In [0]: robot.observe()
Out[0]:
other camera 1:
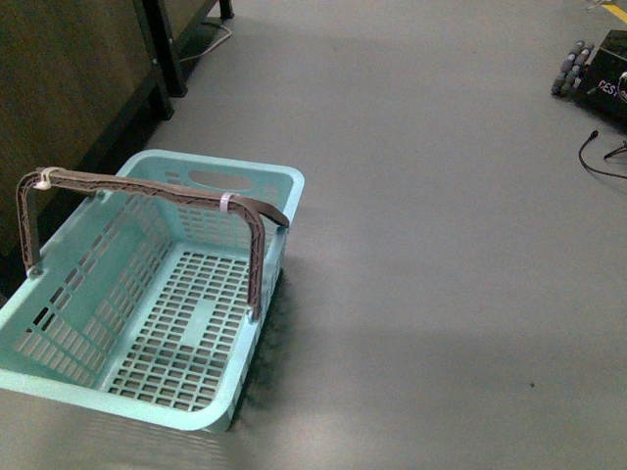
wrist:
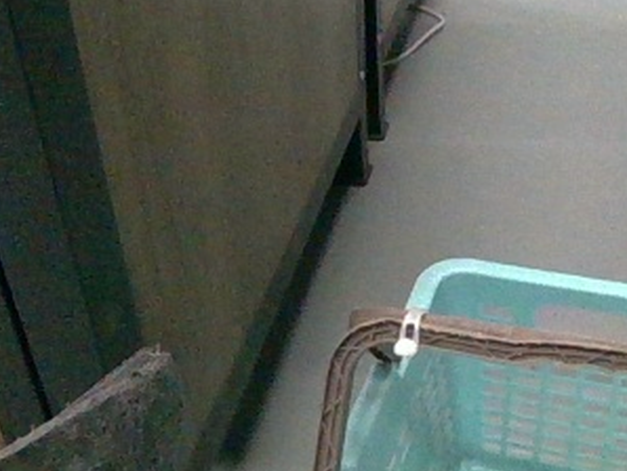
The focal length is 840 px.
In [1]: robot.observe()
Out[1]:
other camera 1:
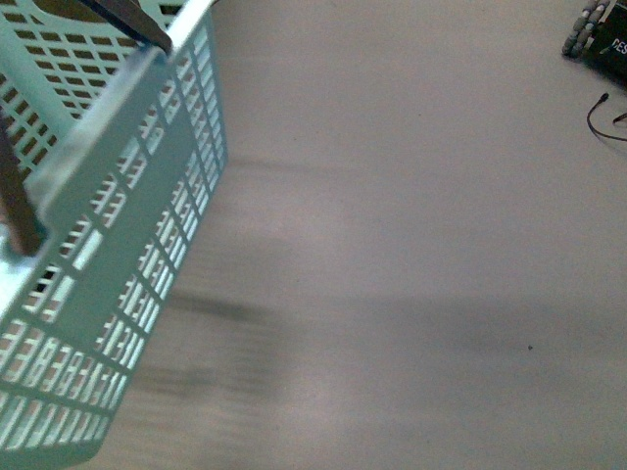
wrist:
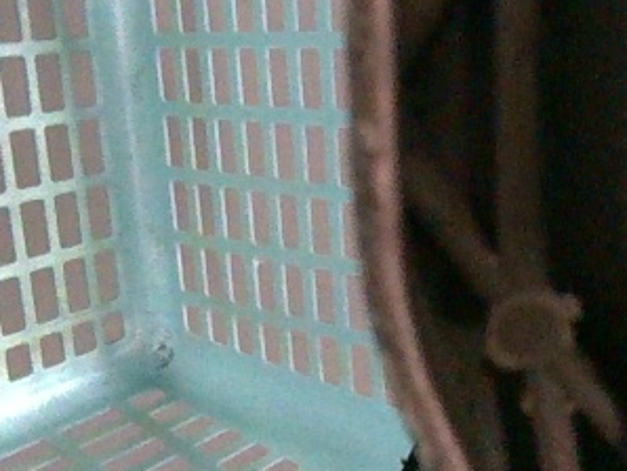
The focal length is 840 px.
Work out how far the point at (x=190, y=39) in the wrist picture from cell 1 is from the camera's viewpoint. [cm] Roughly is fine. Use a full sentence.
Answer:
The z-distance from the camera to the point at (x=190, y=39) in the wrist picture from cell 1 is 32cm.
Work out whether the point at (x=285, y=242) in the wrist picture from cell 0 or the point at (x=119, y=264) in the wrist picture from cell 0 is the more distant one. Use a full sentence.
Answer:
Comparing the point at (x=119, y=264) in the wrist picture from cell 0 and the point at (x=285, y=242) in the wrist picture from cell 0, the more distant object is the point at (x=285, y=242) in the wrist picture from cell 0.
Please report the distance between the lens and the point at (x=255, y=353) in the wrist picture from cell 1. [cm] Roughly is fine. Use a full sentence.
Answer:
From where the picture was taken, the point at (x=255, y=353) in the wrist picture from cell 1 is about 34cm away.
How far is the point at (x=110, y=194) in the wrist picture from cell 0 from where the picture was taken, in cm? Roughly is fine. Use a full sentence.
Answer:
The camera sees the point at (x=110, y=194) in the wrist picture from cell 0 at a depth of 44cm.
